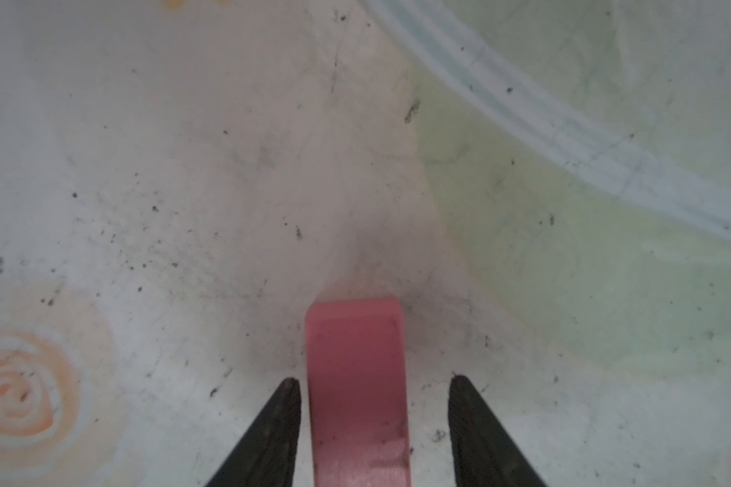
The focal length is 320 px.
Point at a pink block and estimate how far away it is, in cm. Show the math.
Location: (354, 331)
Edges: (310, 409), (406, 404)
Span in the image = sqrt((406 - 310)^2 + (409 - 404)^2) = 96 px
True span ≈ 2.8 cm
Depth = focal length * true span / span in the image = 320 * 2.8 / 96 = 9.3 cm
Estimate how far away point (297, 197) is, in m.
0.105
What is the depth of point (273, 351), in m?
0.106
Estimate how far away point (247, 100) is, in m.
0.103
